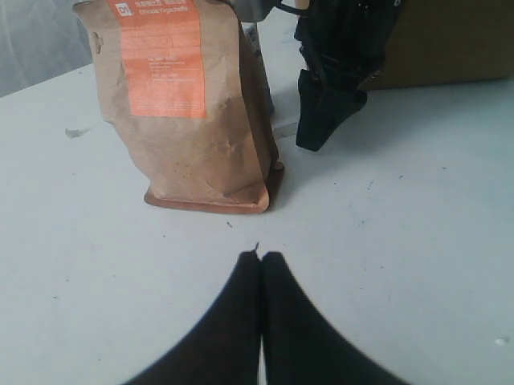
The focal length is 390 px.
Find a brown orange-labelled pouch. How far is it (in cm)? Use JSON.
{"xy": [181, 94], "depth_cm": 25.0}
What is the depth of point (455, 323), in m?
0.229
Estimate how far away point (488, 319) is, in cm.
22.7
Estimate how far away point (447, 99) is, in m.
0.401
